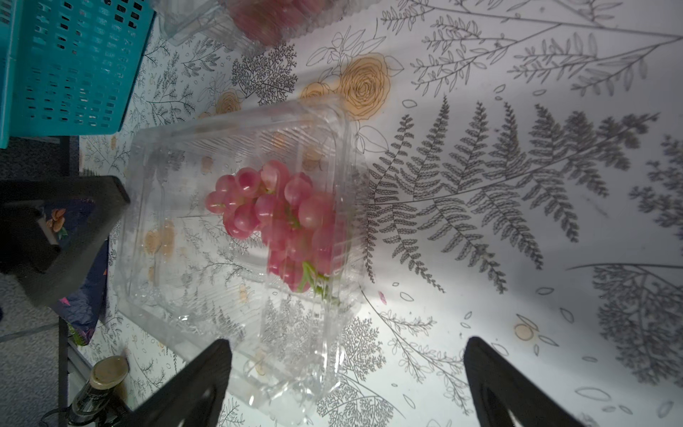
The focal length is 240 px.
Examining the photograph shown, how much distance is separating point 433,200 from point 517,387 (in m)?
0.088

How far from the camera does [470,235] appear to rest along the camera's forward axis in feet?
0.426

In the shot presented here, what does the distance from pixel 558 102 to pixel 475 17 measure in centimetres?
6.0

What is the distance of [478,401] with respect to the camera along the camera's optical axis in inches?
3.58

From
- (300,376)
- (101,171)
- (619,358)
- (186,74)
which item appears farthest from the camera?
(101,171)

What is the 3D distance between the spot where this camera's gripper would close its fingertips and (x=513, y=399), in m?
0.055

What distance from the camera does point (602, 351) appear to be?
0.343ft

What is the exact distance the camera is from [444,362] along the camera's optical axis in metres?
0.137

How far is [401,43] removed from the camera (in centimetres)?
14.7

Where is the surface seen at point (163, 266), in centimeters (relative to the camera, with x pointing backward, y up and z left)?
(-30.0, -6.0, 22.7)

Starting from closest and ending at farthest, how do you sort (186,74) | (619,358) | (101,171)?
(619,358) → (186,74) → (101,171)

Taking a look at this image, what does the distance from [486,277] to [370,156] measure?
3.67 inches

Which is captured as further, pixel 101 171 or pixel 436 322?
pixel 101 171

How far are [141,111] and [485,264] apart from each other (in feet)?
1.431

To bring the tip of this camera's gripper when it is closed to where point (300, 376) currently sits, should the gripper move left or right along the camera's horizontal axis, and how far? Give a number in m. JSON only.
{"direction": "left", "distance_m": 0.035}

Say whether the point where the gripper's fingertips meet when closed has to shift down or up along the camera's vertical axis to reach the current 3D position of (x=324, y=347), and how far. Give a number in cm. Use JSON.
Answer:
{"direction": "down", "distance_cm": 4.0}

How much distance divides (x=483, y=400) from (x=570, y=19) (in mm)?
157

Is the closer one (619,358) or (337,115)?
(619,358)

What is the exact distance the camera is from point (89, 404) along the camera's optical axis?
340 mm

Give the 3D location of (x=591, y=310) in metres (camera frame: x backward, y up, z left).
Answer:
(-0.106, -0.039, -0.110)

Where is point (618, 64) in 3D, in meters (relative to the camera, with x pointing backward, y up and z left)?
(-0.102, 0.060, -0.117)

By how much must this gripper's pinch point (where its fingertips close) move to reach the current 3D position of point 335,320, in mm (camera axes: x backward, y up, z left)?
(-73, -18, 7)

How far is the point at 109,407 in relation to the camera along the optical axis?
1.207 feet

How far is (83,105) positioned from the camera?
312 mm

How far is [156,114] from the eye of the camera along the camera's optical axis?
307 millimetres
